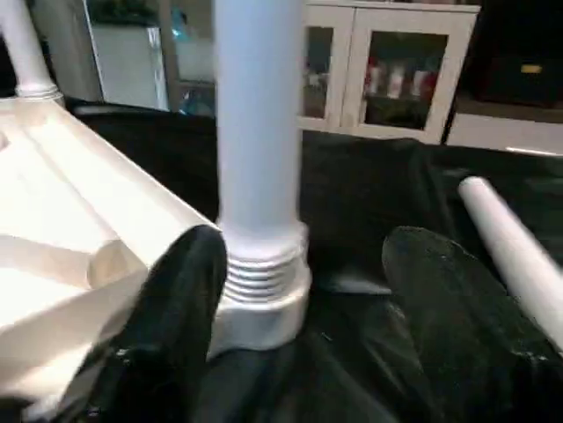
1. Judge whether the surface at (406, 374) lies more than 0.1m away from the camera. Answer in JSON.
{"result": true}
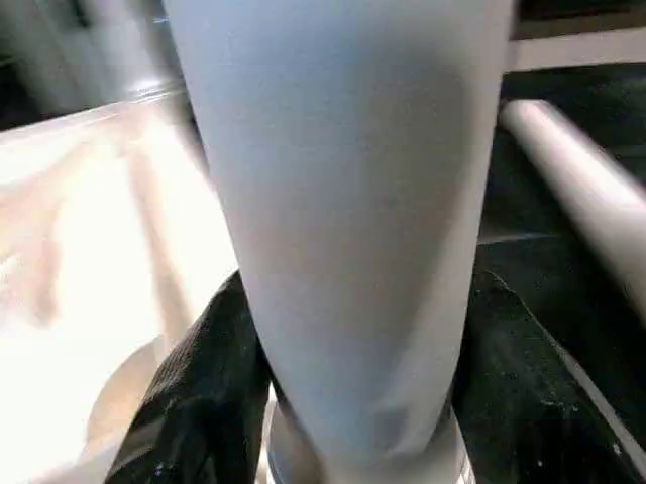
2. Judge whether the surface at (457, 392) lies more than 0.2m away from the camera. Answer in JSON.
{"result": false}
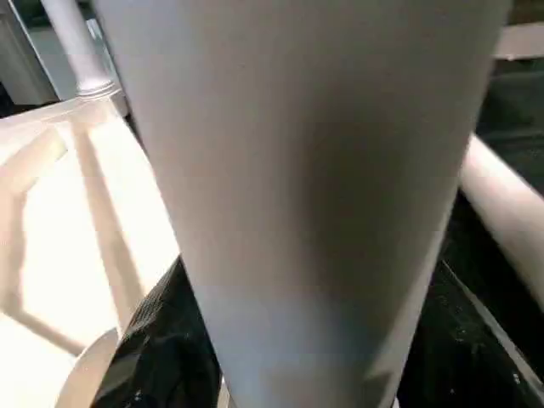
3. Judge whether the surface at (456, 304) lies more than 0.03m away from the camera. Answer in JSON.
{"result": true}
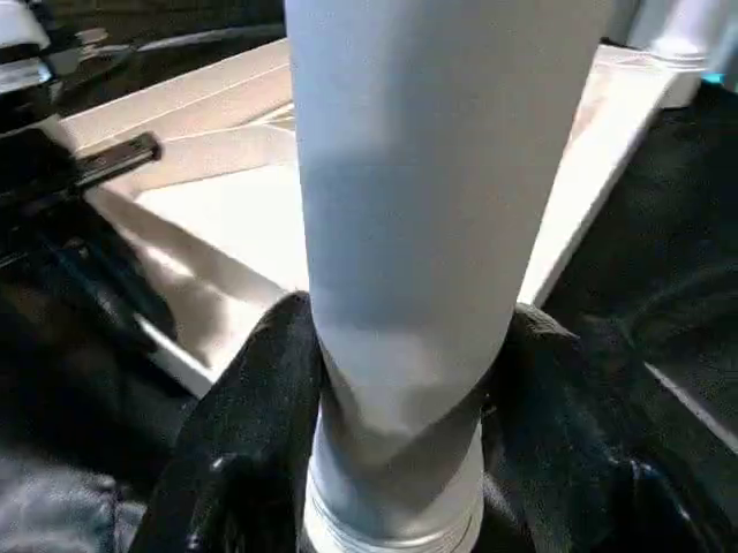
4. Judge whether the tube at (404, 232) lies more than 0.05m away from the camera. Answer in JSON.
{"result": true}
